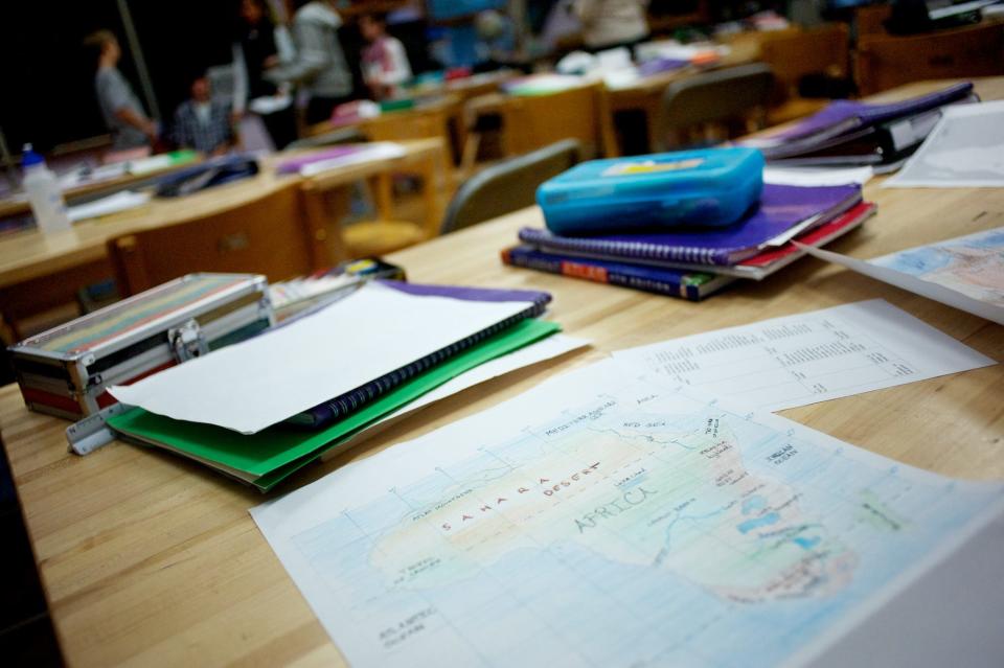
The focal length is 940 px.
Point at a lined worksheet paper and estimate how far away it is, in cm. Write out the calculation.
Position in the image: (808, 355)
Edges: (614, 355), (990, 359)
Span in the image = √((990 − 614)² + (359 − 355)²) = 376 px
Actual span ≈ 26.4 cm
Depth = focal length × actual span / span in the image = 940 × 26.4 / 376 = 66.0 cm
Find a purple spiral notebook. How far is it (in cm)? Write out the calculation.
Position in the image: (714, 240)
Edges: (523, 240), (859, 200)
Span in the image = √((859 − 523)² + (240 − 200)²) = 338 px
Actual span ≈ 29.9 cm
Depth = focal length × actual span / span in the image = 940 × 29.9 / 338 = 83.2 cm
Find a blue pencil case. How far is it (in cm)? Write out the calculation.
Position in the image: (654, 192)
Edges: (541, 205), (762, 178)
Span in the image = √((762 − 541)² + (205 − 178)²) = 223 px
Actual span ≈ 20.5 cm
Depth = focal length × actual span / span in the image = 940 × 20.5 / 223 = 86.4 cm
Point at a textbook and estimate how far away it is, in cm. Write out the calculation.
Position in the image: (768, 254)
Edges: (569, 254), (872, 214)
Span in the image = √((872 − 569)² + (254 − 214)²) = 306 px
Actual span ≈ 25.5 cm
Depth = focal length × actual span / span in the image = 940 × 25.5 / 306 = 78.3 cm
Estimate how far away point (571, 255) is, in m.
0.910
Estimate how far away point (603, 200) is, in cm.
87.9
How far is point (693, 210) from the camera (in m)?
0.831
